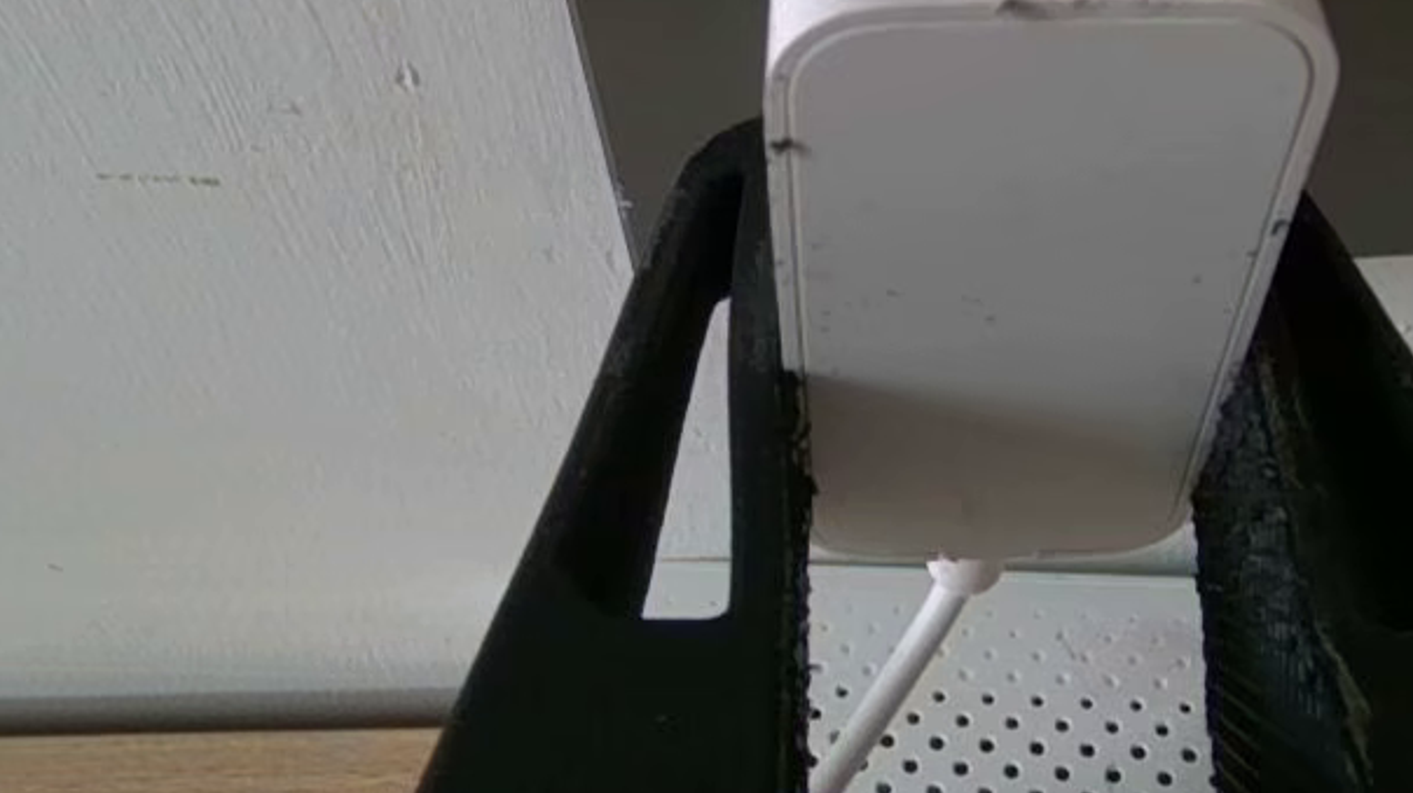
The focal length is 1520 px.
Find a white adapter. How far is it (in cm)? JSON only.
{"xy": [1051, 59], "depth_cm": 8.2}
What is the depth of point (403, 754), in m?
0.25
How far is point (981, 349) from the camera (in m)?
0.10
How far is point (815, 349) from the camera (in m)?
0.10
